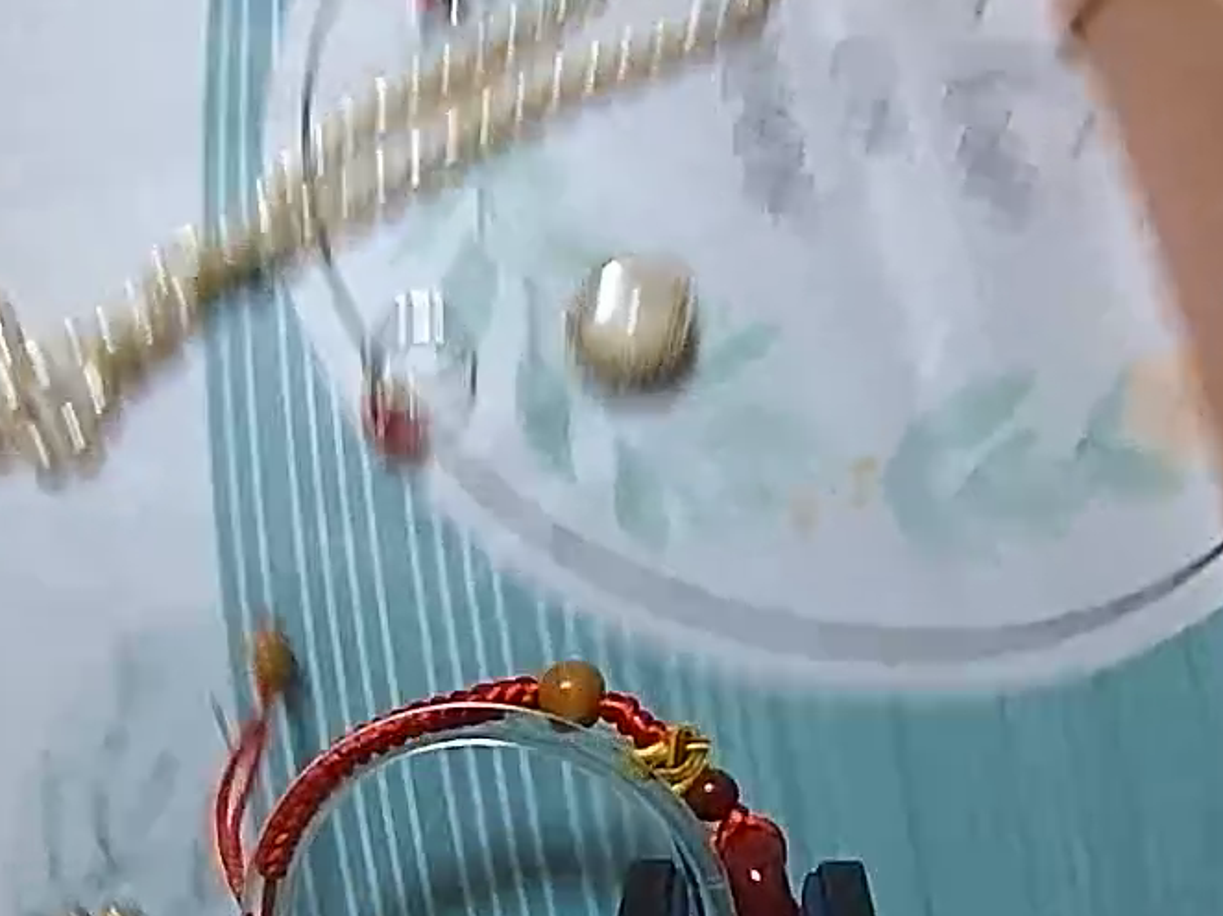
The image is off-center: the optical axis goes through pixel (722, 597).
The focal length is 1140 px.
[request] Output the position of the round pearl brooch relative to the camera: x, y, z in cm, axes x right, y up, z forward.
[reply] [-1.4, 4.6, 17.2]
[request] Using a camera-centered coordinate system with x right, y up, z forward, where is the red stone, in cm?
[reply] [-4.8, 3.6, 16.9]
